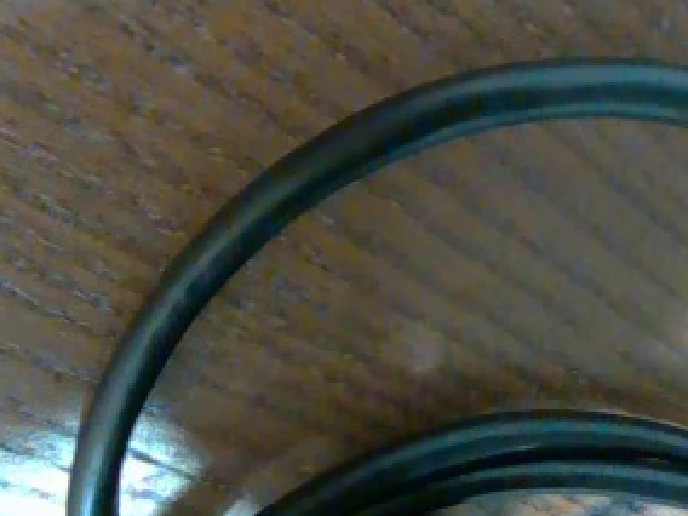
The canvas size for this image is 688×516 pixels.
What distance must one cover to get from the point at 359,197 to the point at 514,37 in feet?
0.063

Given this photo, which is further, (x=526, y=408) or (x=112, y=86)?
(x=526, y=408)

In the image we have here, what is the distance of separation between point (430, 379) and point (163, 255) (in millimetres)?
30

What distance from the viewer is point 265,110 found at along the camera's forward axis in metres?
0.067

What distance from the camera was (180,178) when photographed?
2.71 inches

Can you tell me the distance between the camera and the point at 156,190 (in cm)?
6.9

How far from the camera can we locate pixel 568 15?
69mm

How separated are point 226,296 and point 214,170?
1.2 centimetres

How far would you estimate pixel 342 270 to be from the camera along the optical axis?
0.075m

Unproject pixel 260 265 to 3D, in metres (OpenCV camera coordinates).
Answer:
(-0.008, 0.001, 0.073)

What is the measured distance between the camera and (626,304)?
82 millimetres

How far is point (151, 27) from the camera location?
6.3 centimetres

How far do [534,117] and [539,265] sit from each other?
16 mm

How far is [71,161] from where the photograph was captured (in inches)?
2.62

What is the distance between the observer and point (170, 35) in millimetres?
64

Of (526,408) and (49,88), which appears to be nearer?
(49,88)

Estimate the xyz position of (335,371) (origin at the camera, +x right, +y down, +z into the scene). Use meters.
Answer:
(-0.001, 0.012, 0.080)

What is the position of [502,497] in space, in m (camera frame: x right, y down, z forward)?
(0.017, 0.026, 0.082)

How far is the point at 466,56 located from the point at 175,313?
34 mm
